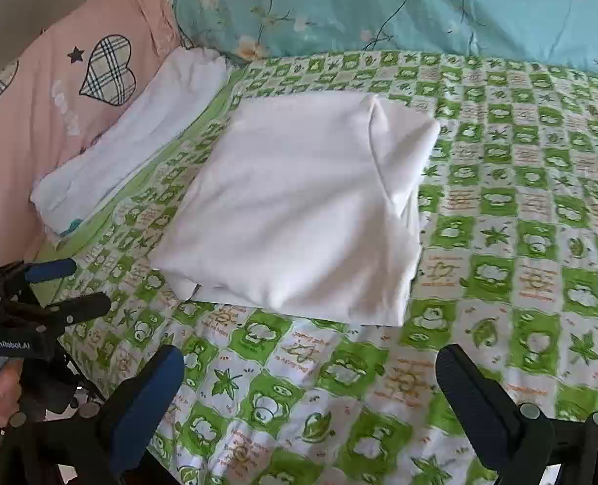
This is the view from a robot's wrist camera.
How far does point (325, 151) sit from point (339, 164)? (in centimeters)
About 2.7 cm.
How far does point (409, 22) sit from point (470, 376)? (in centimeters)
About 58.7 cm.
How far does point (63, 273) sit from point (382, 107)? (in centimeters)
About 39.7 cm.
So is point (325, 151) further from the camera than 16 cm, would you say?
Yes.
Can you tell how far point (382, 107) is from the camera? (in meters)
About 0.324 m.
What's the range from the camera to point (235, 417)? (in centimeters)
About 19.2 cm.
